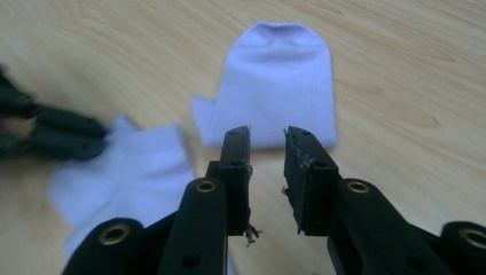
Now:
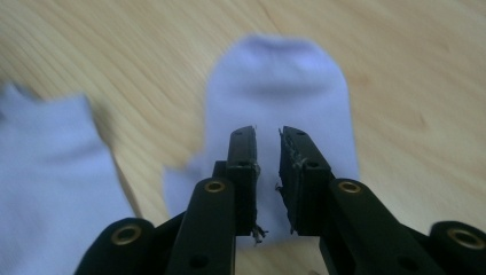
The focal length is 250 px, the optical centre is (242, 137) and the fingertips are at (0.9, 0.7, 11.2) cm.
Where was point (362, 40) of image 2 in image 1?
[373, 58]
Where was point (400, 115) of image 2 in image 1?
[414, 118]
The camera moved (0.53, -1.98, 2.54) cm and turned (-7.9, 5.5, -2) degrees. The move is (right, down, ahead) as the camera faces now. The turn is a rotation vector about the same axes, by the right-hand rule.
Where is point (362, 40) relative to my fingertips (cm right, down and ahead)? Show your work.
Same point in image 1: (373, 58)
Lens distortion: small
With the camera's turn undone = (373, 58) rotated by (7.9, -5.5, 2) degrees = (353, 27)
Parallax in y = 27 - 40 = -13 px
Pixels from centre = 27 - 137 = -110 px
Depth = (focal length * move down - pixels from centre * move ahead) / parallax = (250 * (-1.98) - (-110) * 2.54) / (-13) = (-495 - (-279.4)) / (-13) = -215.6 / (-13) = 16.6 cm
Right of the camera = (x - centre x) * depth / focal length = (362 - 242) * 16.6 / 250 = 8.0 cm
Down from the camera = (y - centre y) * depth / focal length = (40 - 137) * 16.6 / 250 = -6.4 cm
From the fingertips = (right, down, depth) - fingertips = (8.0, -6.4, 16.6) - (0.9, 0.7, 11.2) = (7.1, -7.1, 5.4) cm
Between the fingers? no
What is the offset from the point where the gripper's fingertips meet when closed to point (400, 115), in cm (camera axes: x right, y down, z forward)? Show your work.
Same point in image 1: (414, 118)
Lens distortion: small
With the camera's turn undone = (414, 118) rotated by (7.9, -5.5, 2) degrees = (384, 90)
Parallax in y = 90 - 115 = -25 px
Pixels from centre = 90 - 137 = -47 px
Depth = (focal length * move down - pixels from centre * move ahead) / parallax = (250 * (-1.98) - (-47) * 2.54) / (-25) = (-495 - (-119.38)) / (-25) = -375.62 / (-25) = 15.0 cm
Right of the camera = (x - centre x) * depth / focal length = (400 - 242) * 15.0 / 250 = 9.5 cm
Down from the camera = (y - centre y) * depth / focal length = (115 - 137) * 15.0 / 250 = -1.3 cm
From the fingertips = (right, down, depth) - fingertips = (9.5, -1.3, 15.0) - (0.9, 0.7, 11.2) = (8.6, -2.0, 3.8) cm
Between the fingers? no
